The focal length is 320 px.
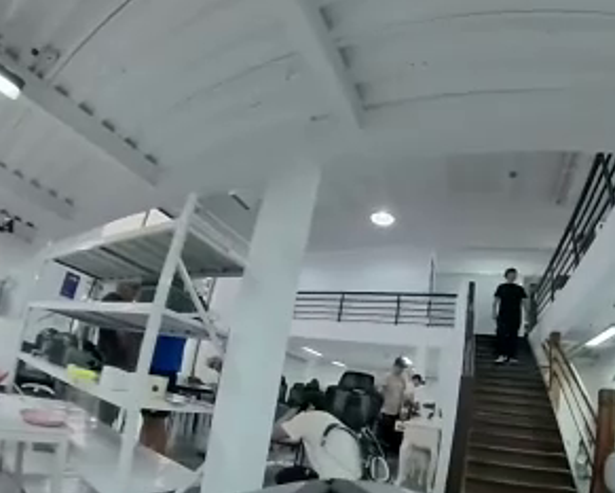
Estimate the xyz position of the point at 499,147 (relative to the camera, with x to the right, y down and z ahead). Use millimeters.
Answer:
(1009, -574, 1577)

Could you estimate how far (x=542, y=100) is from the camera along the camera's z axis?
149.7 centimetres

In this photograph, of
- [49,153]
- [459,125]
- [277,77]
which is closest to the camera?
[459,125]

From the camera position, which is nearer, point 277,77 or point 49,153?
point 277,77

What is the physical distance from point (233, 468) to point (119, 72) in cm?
248.7

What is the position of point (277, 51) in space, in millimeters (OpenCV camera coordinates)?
(-168, -1098, 1743)

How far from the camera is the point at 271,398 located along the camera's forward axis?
152.5 centimetres

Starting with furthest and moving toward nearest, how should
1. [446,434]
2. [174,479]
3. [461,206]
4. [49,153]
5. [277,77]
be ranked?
[461,206]
[49,153]
[446,434]
[277,77]
[174,479]

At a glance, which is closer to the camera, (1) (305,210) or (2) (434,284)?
(1) (305,210)

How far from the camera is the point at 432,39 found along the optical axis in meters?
1.48

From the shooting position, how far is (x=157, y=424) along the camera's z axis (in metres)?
2.04

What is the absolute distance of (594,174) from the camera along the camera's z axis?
2895 mm

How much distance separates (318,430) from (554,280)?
4930 mm

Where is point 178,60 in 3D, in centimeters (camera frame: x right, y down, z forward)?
(-77.6, -116.6, 185.5)

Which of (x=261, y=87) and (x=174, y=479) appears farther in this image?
(x=261, y=87)

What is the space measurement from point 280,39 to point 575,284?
3.98m

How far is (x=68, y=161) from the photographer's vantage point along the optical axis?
9.589 ft

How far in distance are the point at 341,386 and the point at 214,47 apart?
258.6cm

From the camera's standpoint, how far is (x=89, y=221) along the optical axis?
3506 mm

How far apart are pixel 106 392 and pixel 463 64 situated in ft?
7.81

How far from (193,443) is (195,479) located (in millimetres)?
2739

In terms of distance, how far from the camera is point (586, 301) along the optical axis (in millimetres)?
2927

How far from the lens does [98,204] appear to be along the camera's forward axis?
347.4cm
